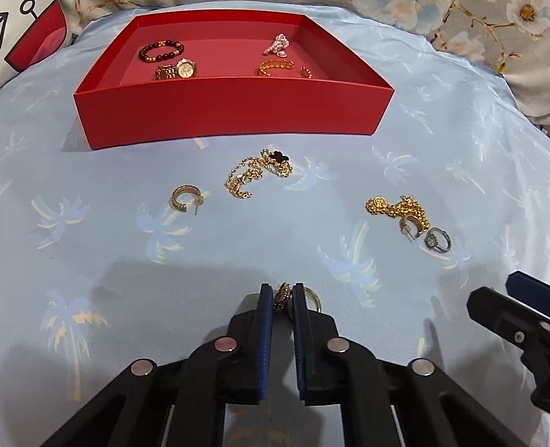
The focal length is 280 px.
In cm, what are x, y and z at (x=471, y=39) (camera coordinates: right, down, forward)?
(45.3, -42.8, 40.5)

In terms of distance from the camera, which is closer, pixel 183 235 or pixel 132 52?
pixel 183 235

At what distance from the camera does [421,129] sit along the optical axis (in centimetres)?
26.0

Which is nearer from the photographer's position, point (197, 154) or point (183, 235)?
point (183, 235)

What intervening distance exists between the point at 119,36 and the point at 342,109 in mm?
242

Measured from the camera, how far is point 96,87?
0.164m

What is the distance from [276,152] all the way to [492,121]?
0.408 m

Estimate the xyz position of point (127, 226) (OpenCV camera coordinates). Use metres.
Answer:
(-0.083, 0.002, 0.139)

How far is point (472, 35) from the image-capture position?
394mm

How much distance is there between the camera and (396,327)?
0.421 ft

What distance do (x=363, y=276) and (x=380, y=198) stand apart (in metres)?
0.064

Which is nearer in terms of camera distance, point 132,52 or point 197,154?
point 197,154

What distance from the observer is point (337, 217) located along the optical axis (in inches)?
6.56

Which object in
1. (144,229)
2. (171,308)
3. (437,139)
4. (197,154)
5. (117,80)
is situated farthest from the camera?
(437,139)

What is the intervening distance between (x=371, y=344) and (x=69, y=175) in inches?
8.47

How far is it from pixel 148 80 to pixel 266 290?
24.9cm

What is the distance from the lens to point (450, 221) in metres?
0.183

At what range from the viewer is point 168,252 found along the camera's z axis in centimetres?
13.4

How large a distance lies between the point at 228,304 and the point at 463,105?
1.399 feet

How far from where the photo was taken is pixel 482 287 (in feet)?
0.355

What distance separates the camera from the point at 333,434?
0.093m

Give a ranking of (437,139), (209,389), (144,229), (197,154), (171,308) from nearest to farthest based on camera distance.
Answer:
(209,389) < (171,308) < (144,229) < (197,154) < (437,139)

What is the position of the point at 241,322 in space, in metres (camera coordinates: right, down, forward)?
(-0.012, 0.034, 0.090)
